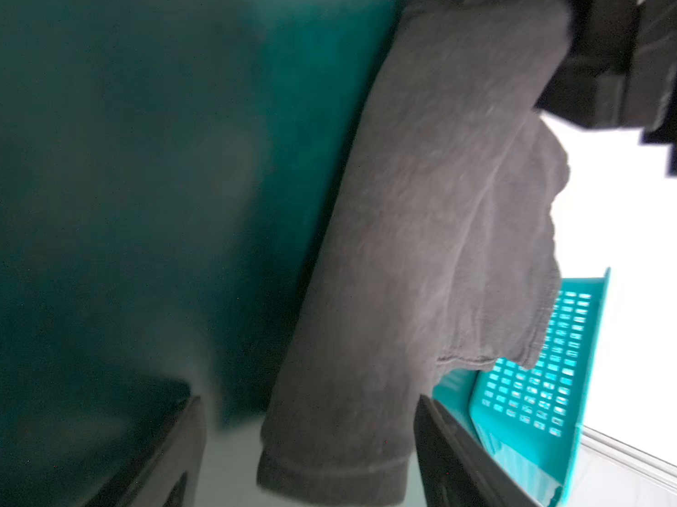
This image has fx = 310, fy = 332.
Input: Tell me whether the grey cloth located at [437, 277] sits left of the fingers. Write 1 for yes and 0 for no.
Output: 0
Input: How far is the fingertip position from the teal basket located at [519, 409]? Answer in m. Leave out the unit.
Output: 0.37
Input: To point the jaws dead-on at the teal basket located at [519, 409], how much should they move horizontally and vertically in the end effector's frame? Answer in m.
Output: 0.25 right / 0.22 down
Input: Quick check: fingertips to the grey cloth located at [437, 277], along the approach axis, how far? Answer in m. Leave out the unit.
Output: 0.03
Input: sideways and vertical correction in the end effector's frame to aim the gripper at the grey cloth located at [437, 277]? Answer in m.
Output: 0.05 right / 0.03 up
